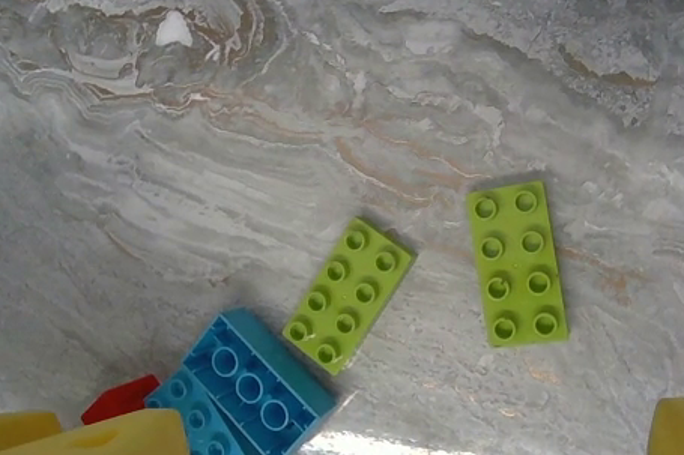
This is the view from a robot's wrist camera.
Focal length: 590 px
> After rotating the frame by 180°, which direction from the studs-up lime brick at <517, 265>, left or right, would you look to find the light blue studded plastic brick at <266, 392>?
Right
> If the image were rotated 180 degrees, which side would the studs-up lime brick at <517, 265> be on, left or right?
Left
